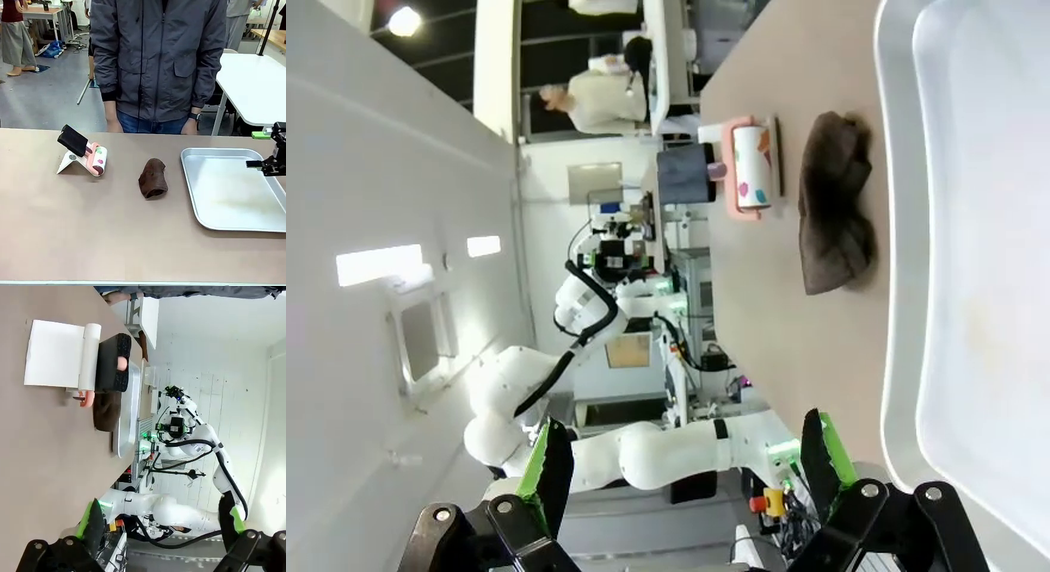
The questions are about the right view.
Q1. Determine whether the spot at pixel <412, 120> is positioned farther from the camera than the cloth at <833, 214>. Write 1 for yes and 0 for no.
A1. 1

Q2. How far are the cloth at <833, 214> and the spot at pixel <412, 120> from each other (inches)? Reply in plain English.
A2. In the real scene, the cloth at <833, 214> and the spot at pixel <412, 120> are separated by 125.8 inches, point to point.

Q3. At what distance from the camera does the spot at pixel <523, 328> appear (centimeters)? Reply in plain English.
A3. Seen from the camera, the spot at pixel <523, 328> lies at a depth of 504.3 centimeters.

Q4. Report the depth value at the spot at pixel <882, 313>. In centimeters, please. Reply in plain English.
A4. The distance between the lens and the spot at pixel <882, 313> is 33.9 centimeters.

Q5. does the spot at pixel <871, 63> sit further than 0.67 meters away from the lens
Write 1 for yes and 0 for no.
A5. 0

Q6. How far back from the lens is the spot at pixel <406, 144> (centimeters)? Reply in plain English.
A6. Relative to the camera, the spot at pixel <406, 144> sits at a depth of 254.3 centimeters.

